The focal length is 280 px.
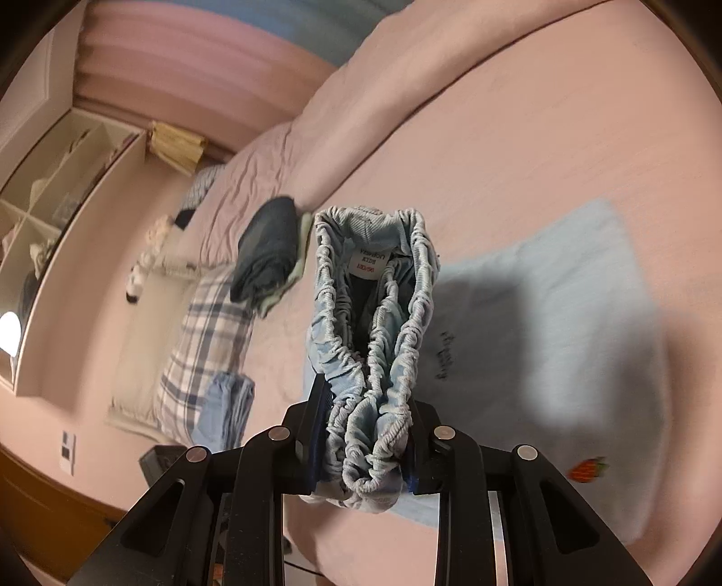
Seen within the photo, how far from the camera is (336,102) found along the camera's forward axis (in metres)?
0.718

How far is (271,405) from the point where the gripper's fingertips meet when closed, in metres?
0.394

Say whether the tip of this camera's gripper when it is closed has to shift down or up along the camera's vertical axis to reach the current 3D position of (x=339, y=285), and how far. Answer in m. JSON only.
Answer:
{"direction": "up", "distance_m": 0.044}

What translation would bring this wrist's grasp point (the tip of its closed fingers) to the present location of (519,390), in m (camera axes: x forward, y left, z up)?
(0.017, -0.099, -0.017)

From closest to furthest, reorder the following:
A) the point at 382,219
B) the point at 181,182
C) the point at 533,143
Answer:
1. the point at 382,219
2. the point at 533,143
3. the point at 181,182

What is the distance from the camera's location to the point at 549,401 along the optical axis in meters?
0.127

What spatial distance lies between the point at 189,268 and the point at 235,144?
0.828 m

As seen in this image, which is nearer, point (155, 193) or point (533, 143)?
point (533, 143)

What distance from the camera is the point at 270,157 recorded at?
39.39 inches

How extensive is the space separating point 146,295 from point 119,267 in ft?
1.058

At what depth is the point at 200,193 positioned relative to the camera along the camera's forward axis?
3.940ft

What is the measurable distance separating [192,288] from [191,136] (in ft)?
2.885

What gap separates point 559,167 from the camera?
16.4cm

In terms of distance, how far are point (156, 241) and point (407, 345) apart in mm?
1531

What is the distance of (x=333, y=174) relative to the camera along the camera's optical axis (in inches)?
21.73

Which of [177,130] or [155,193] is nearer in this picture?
[177,130]

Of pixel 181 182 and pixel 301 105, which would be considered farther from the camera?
pixel 181 182

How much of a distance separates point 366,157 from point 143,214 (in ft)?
4.784

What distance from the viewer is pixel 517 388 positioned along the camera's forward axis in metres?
0.148

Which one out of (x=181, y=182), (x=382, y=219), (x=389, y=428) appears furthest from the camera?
(x=181, y=182)

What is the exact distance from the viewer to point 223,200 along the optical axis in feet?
3.158

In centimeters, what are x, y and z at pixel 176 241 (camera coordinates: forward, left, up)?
(108.4, 84.6, 29.4)

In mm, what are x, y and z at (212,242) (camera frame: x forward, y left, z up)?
(918, 538, 230)

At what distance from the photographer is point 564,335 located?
5.32 inches

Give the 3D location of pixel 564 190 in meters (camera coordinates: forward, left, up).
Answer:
(0.158, -0.159, 0.088)

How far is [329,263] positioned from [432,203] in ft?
0.751

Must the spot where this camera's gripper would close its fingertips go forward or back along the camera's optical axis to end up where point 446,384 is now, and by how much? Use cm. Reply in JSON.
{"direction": "forward", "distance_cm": 6.4}
